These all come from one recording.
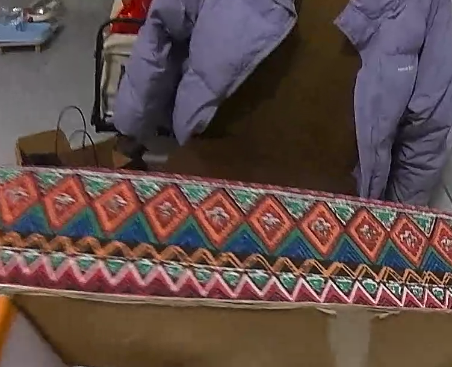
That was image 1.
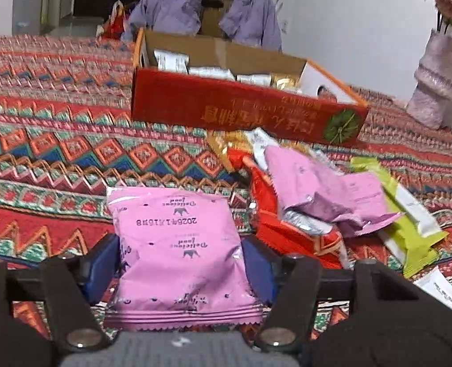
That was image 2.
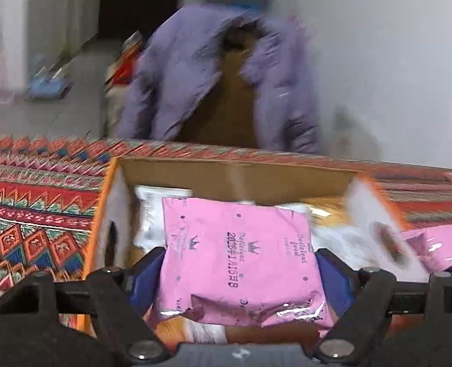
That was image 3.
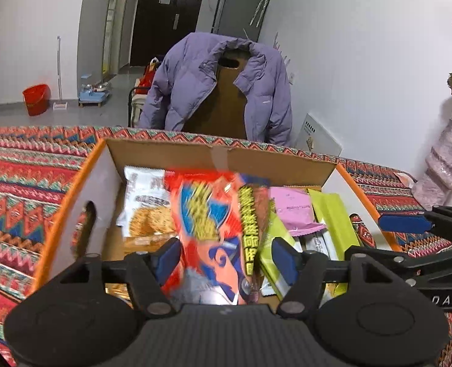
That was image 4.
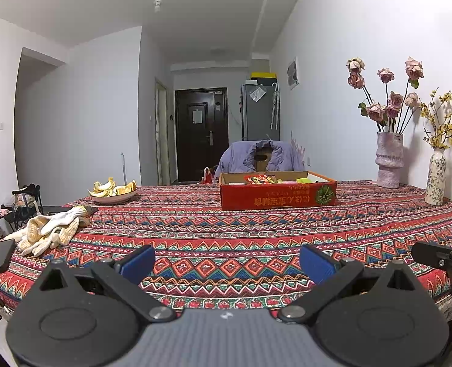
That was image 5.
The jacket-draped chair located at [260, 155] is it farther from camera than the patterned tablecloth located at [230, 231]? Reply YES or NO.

YES

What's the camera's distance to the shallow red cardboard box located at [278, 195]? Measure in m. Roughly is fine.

0.58 meters

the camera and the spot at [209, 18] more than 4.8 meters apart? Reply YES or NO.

NO

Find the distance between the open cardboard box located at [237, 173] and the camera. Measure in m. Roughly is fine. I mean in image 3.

0.40 meters

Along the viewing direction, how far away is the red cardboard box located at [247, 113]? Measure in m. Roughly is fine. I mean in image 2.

0.40 meters

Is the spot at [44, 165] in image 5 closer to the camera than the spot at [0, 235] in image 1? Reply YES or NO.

NO

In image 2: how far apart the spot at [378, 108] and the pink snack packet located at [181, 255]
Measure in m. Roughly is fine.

0.72 meters

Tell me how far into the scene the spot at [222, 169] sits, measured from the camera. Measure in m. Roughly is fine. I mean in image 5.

1.61 meters

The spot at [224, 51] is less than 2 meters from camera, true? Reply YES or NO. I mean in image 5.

NO

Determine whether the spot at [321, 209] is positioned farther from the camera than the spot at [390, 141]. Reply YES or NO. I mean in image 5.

NO

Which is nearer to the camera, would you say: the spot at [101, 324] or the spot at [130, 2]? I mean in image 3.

The spot at [101, 324]

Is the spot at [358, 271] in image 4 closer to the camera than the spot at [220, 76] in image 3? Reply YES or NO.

YES

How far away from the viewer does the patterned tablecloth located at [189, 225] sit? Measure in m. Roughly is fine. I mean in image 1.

0.30 meters

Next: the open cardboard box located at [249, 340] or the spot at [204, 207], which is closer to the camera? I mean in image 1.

The open cardboard box located at [249, 340]

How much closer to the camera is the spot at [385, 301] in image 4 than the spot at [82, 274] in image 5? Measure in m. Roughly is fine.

0.03 meters

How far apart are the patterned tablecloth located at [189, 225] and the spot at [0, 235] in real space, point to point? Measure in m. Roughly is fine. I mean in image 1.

0.13 meters

